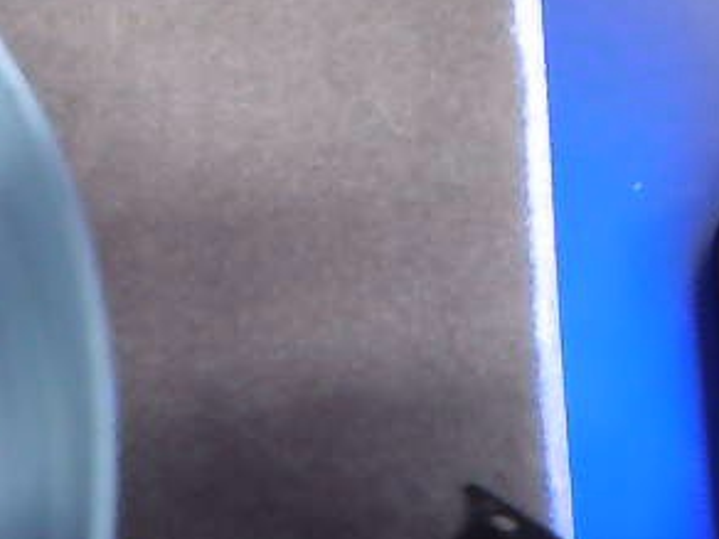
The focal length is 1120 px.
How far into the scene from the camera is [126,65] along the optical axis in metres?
0.294

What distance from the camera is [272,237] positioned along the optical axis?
10.98 inches

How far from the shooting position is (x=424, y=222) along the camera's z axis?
0.269m

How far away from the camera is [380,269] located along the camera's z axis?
0.271 metres

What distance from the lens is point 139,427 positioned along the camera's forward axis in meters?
0.283

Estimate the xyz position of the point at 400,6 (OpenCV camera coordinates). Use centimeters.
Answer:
(0.9, -6.4, 27.8)

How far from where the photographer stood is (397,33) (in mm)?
277

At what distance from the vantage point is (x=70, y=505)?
0.547 ft

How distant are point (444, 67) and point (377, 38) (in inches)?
0.73

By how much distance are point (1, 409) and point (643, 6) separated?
0.889m

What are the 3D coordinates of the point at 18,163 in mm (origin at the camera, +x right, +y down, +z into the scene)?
(-53, -17, 170)

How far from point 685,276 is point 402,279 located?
71.5 centimetres

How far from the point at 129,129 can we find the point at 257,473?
9.7cm

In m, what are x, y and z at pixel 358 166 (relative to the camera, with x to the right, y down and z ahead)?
(0.000, -0.025, 0.275)

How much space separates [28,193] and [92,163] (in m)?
0.126

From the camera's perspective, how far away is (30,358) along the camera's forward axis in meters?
0.170

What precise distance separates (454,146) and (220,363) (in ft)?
0.255

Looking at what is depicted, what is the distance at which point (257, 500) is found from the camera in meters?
0.272
